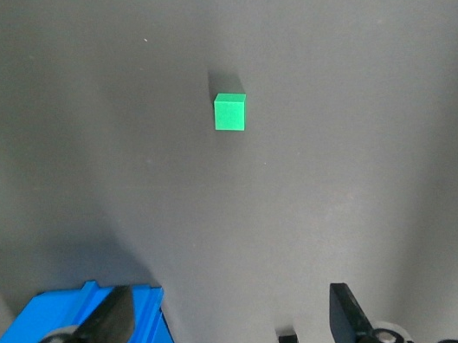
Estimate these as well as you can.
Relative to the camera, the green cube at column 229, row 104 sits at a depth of 386 mm.
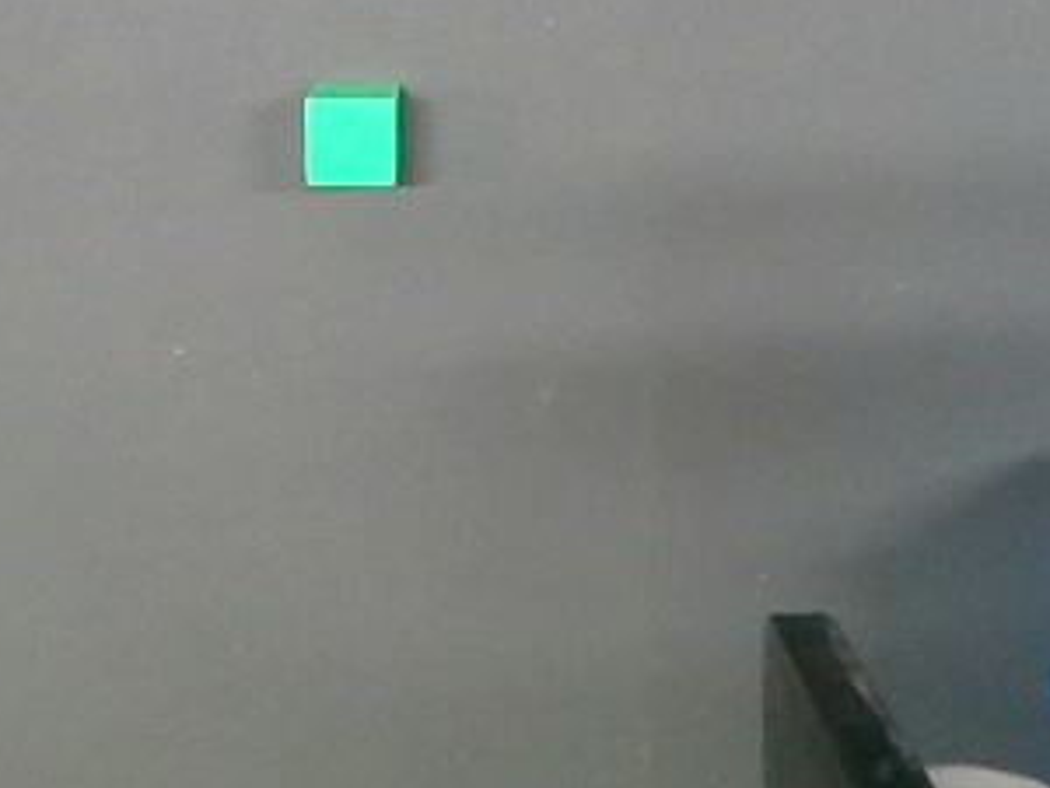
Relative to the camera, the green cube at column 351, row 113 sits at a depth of 524 mm.
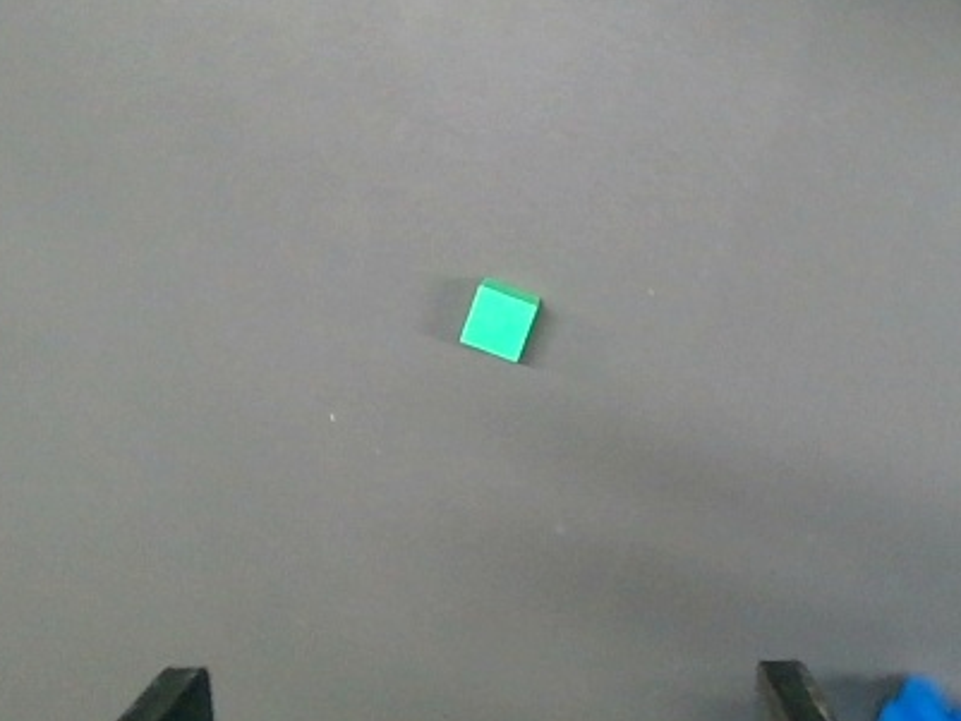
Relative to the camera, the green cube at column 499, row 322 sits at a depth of 528 mm.
